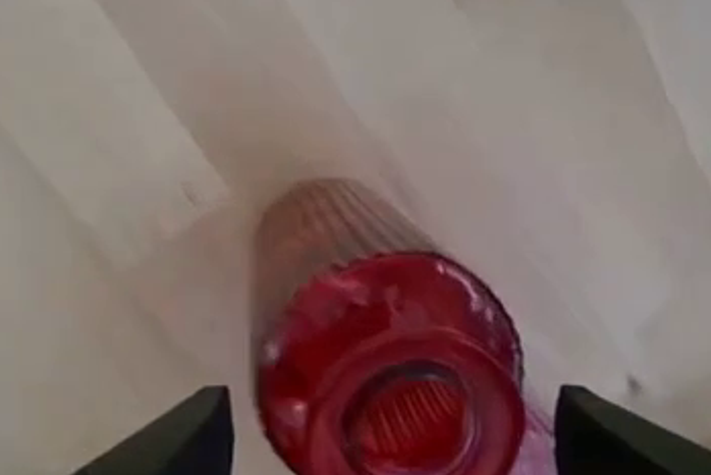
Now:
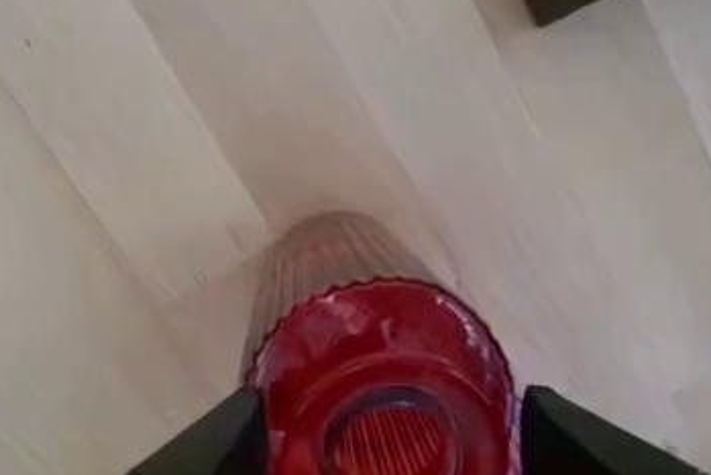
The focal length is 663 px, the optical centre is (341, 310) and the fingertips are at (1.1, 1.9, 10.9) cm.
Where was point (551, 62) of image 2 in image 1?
out of view
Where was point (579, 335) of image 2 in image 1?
[540, 273]
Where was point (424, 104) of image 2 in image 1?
[376, 48]
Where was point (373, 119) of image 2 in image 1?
[324, 65]
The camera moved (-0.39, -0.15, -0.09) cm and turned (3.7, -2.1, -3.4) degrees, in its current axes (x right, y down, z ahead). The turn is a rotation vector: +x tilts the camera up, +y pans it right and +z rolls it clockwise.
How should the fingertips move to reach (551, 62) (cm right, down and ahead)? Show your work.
Match in image 1: out of view, so can't triangulate
Estimated depth ≈ 21.6 cm
Right of the camera = (x - centre x) · depth / focal length = (551 - 341) · 21.6 / 663 = 6.8 cm
Down from the camera = (y - centre y) · depth / focal length = (62 - 310) · 21.6 / 663 = -8.1 cm
From the fingertips = (right, down, depth) - fingertips = (6.8, -8.1, 21.6) - (1.1, 1.9, 10.9) = (5.7, -10.0, 10.7) cm
Would the fingertips close on that exact spot? no
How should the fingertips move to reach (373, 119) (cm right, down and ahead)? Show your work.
Match in image 1: (324, 65)
Lens distortion: small
With the camera's turn undone = (324, 65) rotated by (-3.7, 2.1, 3.4) degrees = (361, 113)
Disparity in x = 361 - 373 = -12 px
Pixels from centre = 361 - 341 = 20 px
Depth = (focal length · move right - pixels from centre · move ahead) / disparity = (663 · (-0.39) - 20 · (-0.09)) / (-12) = (-258.57 - (-1.8)) / (-12) = -256.77 / (-12) = 21.4 cm
Right of the camera = (x - centre x) · depth / focal length = (373 - 341) · 21.4 / 663 = 1.0 cm
Down from the camera = (y - centre y) · depth / focal length = (119 - 310) · 21.4 / 663 = -6.2 cm
From the fingertips = (right, down, depth) - fingertips = (1.0, -6.2, 21.4) - (1.1, 1.9, 10.9) = (-0.1, -8.1, 10.5) cm
Would the fingertips close on that exact spot? no
